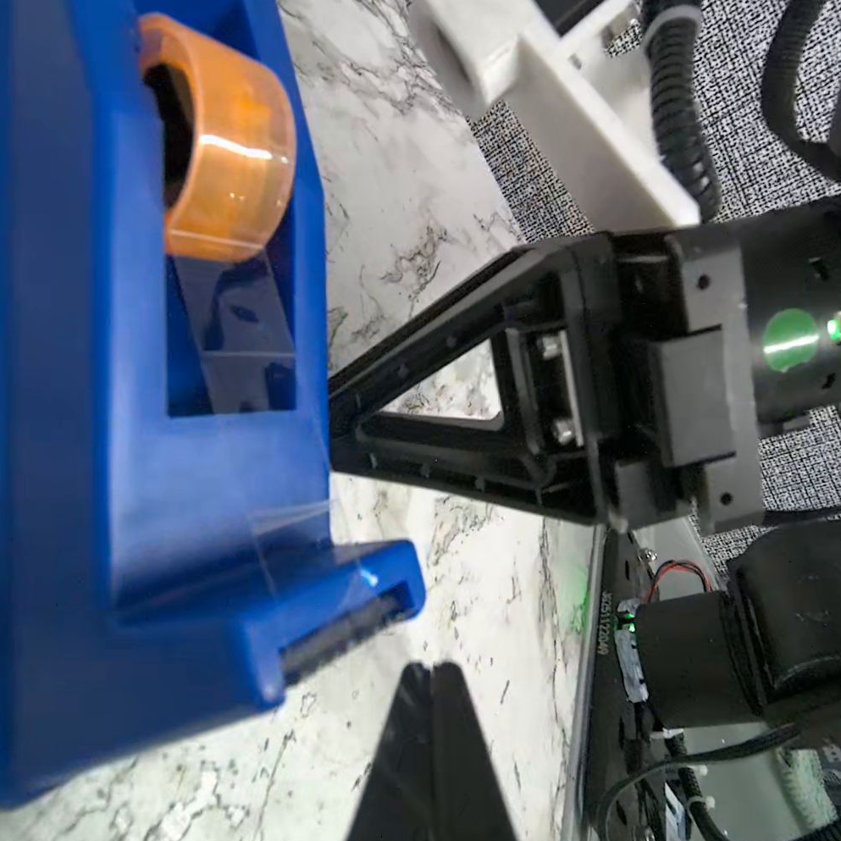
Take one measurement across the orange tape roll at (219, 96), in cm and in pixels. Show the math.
Physical span ≈ 2.0 cm
Opposite edges: (164, 142), (294, 123)
Span in pixels = √((294 − 164)² + (142 − 123)²) = 131 px
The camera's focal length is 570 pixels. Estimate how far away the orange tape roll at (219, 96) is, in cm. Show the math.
Distance from the camera = focal length × physical span ÷ span in pixels = 570 × 2.0 ÷ 131 = 8.7 cm
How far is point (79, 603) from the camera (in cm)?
7.9
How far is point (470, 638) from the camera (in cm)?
22.8
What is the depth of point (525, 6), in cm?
11.7
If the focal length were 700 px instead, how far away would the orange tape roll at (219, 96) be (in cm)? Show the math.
Distance from the camera = focal length × physical span ÷ span in pixels = 700 × 2.0 ÷ 131 = 10.7 cm
